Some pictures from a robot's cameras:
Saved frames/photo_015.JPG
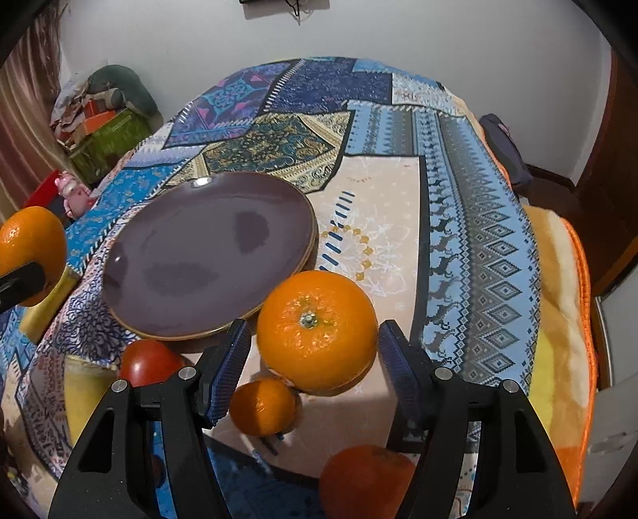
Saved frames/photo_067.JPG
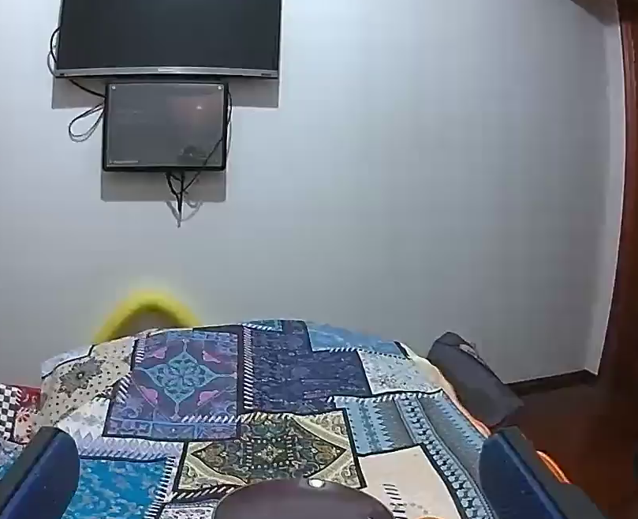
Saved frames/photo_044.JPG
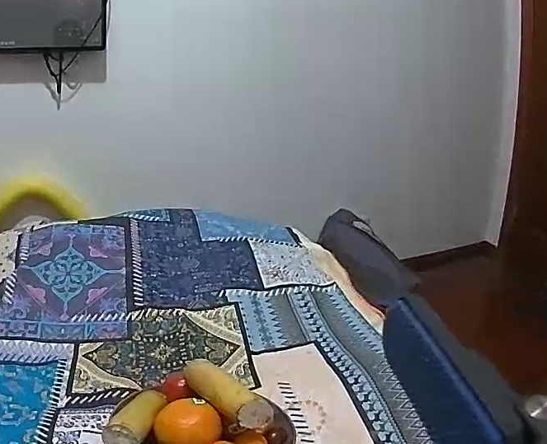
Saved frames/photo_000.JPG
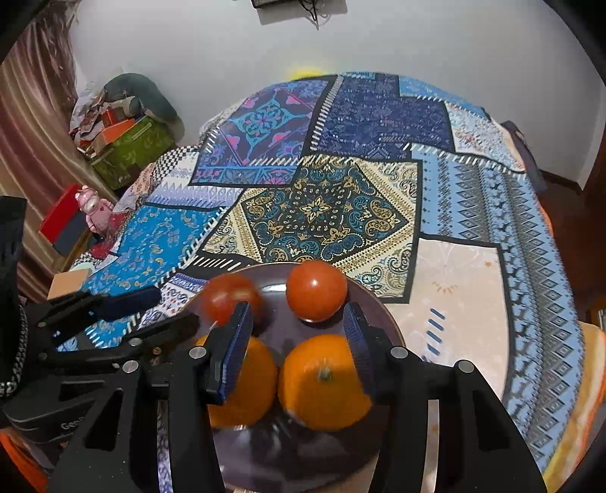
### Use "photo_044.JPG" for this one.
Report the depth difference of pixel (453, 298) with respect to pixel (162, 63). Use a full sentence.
The camera's distance to pixel (453, 298) is greater than its distance to pixel (162, 63) by 579mm.

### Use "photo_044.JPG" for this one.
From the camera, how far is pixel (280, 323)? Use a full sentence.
Pixel (280, 323) is at a depth of 740mm.

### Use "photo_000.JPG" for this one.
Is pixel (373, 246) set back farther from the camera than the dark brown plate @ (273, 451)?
Yes.

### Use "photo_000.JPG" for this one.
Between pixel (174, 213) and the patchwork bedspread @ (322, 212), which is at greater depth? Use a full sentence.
When pixel (174, 213) and the patchwork bedspread @ (322, 212) are compared by camera distance, the farther is pixel (174, 213).

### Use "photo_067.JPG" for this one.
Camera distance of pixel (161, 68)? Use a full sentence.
The depth of pixel (161, 68) is 1371mm.

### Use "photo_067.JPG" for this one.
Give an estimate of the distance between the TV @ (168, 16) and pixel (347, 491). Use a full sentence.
The real-world distance between the TV @ (168, 16) and pixel (347, 491) is approximately 1422mm.

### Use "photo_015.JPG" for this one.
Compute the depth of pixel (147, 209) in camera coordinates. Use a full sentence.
The depth of pixel (147, 209) is 216mm.

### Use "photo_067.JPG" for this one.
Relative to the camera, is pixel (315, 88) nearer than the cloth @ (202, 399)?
No.

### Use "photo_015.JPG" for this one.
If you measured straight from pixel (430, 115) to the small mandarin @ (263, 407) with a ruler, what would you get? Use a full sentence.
Measured in 3D, the distance from pixel (430, 115) to the small mandarin @ (263, 407) is 393mm.

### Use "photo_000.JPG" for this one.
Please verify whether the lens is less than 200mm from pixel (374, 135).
No.

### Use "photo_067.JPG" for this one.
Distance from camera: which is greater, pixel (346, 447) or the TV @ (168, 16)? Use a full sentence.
Of pixel (346, 447) and the TV @ (168, 16), the camera is farther from the TV @ (168, 16).

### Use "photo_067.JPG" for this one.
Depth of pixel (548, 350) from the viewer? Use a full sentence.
Along the camera's viewing axis, pixel (548, 350) is 2134mm out.

